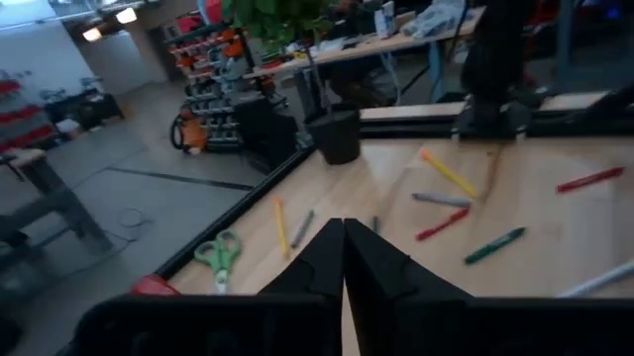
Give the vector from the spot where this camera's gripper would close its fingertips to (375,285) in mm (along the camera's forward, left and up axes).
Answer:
(-42, -2, -3)

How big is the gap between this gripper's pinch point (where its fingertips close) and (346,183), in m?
0.488

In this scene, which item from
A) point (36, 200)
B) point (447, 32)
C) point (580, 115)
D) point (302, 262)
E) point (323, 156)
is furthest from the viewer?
point (36, 200)

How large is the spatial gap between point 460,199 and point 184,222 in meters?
2.353

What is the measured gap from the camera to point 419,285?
6.2 cm

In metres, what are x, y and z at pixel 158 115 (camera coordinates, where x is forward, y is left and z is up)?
(4.618, 2.320, 0.953)

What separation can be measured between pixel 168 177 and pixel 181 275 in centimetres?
319.7

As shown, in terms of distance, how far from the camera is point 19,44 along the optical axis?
397.3 cm

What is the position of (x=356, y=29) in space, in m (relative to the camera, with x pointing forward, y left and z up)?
(2.704, -0.312, 1.287)

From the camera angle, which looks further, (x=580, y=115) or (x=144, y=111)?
(x=144, y=111)

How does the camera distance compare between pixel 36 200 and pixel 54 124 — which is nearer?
pixel 36 200

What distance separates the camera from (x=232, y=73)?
278.1 centimetres

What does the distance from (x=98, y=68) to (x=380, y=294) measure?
5.445 m

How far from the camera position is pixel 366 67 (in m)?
3.254

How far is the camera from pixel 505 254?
0.361 m

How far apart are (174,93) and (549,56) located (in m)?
4.641

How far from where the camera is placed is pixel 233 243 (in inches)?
20.86

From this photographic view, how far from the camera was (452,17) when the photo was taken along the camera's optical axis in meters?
1.886

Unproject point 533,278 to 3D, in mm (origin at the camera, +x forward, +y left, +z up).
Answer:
(327, -220, -100)

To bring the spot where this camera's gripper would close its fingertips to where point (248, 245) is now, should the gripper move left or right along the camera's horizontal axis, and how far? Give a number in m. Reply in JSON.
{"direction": "left", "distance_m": 0.124}

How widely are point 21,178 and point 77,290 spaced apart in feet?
3.060

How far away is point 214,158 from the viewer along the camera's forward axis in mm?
3493

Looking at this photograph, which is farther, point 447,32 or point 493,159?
point 447,32

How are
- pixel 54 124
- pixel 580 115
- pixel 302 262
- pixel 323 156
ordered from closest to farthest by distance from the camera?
pixel 302 262, pixel 580 115, pixel 323 156, pixel 54 124

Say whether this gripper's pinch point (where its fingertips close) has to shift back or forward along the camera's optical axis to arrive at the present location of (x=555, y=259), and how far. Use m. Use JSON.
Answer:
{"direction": "forward", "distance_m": 0.227}

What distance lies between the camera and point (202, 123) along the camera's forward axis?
11.644 feet

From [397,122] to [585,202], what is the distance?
40.5 cm
